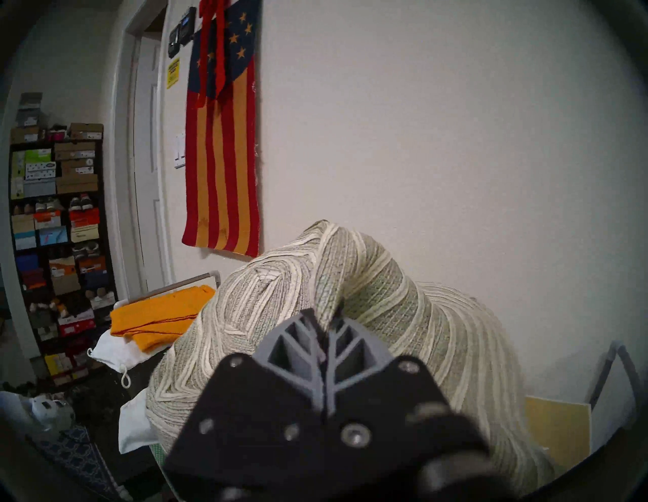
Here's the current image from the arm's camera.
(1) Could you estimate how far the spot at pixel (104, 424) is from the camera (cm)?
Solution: 99.1
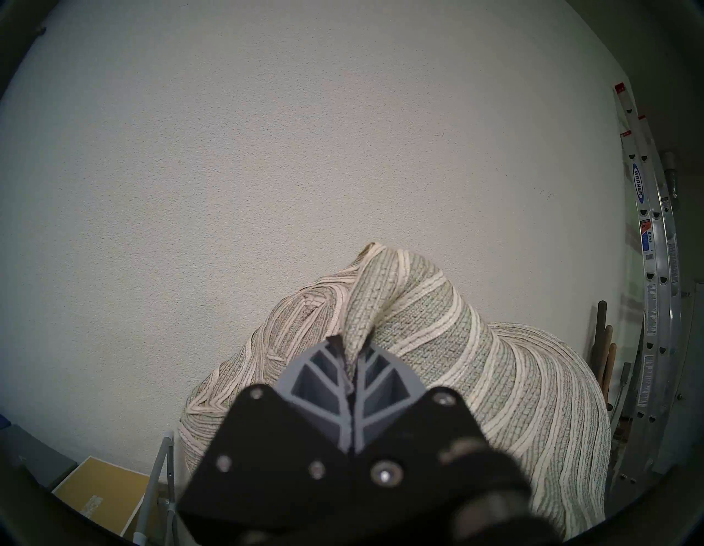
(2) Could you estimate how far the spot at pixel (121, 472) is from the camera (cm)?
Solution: 35.1
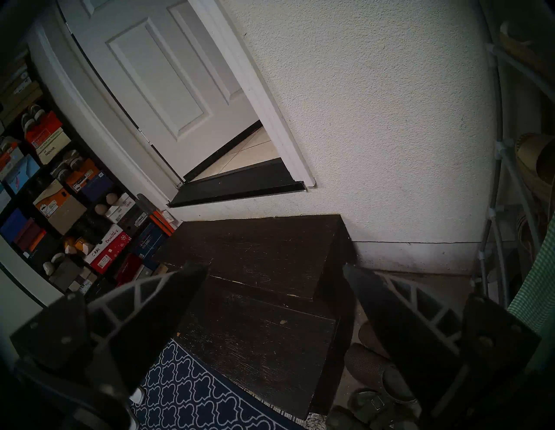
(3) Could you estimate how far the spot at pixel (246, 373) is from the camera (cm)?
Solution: 59.4
